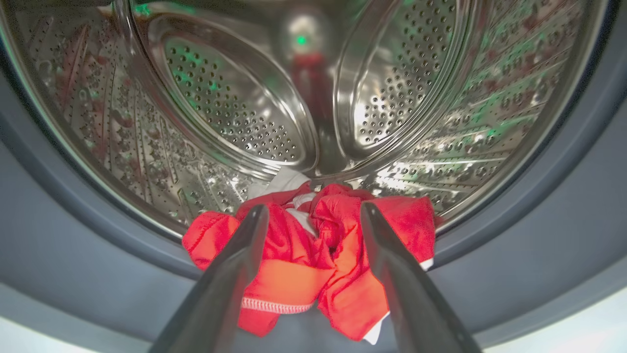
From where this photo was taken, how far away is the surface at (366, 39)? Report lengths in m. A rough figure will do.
Estimated at 0.34 m.
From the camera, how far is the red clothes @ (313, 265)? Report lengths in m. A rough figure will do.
0.16 m, roughly.
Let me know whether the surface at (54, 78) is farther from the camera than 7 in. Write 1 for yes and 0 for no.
1
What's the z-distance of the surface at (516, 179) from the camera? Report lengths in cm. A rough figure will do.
12 cm from the camera.
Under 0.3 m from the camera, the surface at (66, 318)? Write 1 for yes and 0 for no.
1
